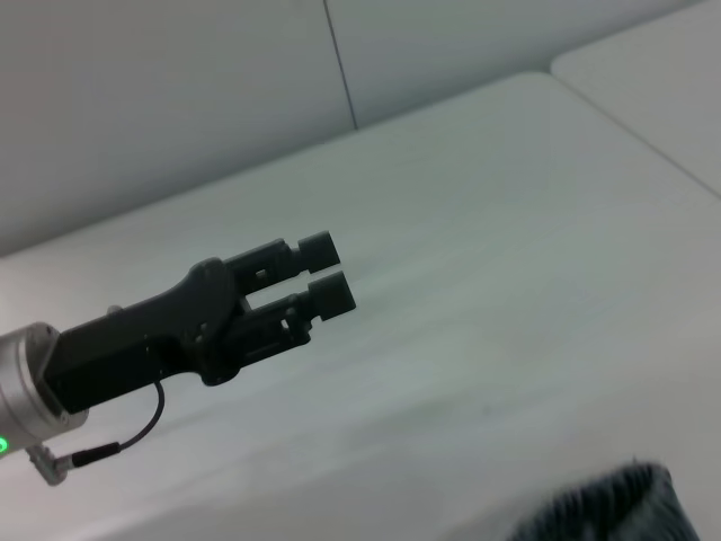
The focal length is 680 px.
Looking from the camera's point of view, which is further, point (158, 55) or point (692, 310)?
point (158, 55)

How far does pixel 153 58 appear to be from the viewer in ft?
1.940

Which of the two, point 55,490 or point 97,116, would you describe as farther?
point 97,116

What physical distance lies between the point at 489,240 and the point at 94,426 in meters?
0.311

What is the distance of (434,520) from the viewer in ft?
1.183

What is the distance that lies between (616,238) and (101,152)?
455mm

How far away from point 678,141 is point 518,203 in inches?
5.50

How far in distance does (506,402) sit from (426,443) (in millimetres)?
53

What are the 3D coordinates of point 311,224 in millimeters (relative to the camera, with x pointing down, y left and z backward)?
(-41, 49, -587)

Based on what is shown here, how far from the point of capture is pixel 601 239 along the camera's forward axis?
491 mm

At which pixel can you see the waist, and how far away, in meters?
(608, 510), 0.341 meters

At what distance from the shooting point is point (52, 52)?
0.563m

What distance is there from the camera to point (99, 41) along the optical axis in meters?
0.569

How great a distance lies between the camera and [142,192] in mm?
672

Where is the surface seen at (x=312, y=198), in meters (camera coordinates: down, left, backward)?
(-0.066, 0.050, -0.616)

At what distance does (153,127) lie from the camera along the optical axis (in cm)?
63.4

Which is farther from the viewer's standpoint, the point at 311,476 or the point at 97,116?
the point at 97,116

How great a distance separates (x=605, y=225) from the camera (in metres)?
0.500
